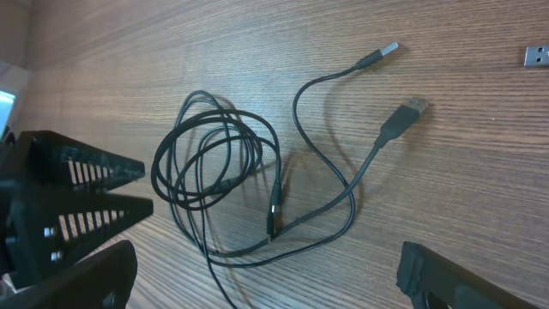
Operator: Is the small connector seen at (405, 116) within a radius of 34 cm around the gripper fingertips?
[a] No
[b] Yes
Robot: b
